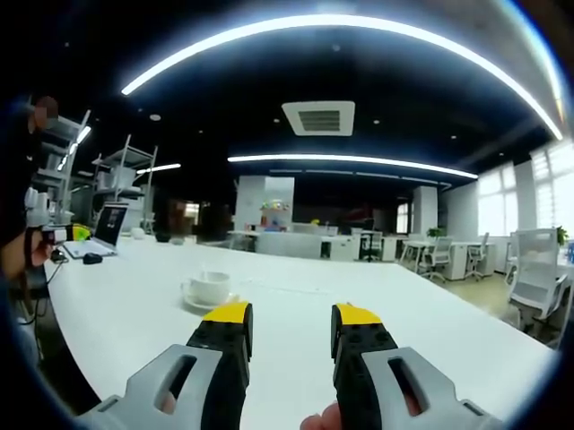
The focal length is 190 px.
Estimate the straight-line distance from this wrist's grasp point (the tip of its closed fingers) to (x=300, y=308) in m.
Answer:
0.36

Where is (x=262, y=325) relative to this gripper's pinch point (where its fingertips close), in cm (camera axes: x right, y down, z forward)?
(-7.0, 16.6, 20.8)

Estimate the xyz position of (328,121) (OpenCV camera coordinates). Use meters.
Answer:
(0.543, -1.383, 2.475)

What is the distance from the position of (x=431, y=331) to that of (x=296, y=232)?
9.713ft

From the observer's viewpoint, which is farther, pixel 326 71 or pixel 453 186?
pixel 453 186

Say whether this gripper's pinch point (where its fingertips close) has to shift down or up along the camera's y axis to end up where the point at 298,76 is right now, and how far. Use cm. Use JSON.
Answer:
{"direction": "up", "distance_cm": 169.7}

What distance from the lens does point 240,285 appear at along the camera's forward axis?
57.7 cm

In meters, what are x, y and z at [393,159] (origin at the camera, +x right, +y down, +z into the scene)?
(2.295, -1.276, 3.698)

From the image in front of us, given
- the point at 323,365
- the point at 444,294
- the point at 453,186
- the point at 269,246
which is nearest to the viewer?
the point at 323,365

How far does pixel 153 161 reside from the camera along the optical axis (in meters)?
2.31

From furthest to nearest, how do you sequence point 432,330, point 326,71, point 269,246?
point 326,71 → point 269,246 → point 432,330

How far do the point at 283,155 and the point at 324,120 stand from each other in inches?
70.33

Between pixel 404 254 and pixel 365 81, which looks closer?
pixel 365 81

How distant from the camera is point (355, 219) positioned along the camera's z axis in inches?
211.24

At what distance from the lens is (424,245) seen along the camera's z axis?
3.06 meters

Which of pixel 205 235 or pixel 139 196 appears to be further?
pixel 205 235

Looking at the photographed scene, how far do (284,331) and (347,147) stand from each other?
12.388 ft

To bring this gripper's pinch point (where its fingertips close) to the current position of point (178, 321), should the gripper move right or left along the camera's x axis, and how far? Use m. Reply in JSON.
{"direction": "left", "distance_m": 0.235}

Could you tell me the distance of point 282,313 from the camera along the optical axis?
40.3 centimetres

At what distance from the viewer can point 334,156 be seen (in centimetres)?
392.2

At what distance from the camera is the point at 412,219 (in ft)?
17.37

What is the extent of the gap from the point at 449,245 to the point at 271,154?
432.1 cm

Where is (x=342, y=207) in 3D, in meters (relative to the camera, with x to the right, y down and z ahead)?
(1.483, -0.265, 5.399)

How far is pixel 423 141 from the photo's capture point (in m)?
2.68

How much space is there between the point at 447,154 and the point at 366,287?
4.04 meters

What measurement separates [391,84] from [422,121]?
964 mm

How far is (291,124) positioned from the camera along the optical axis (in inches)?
104.92
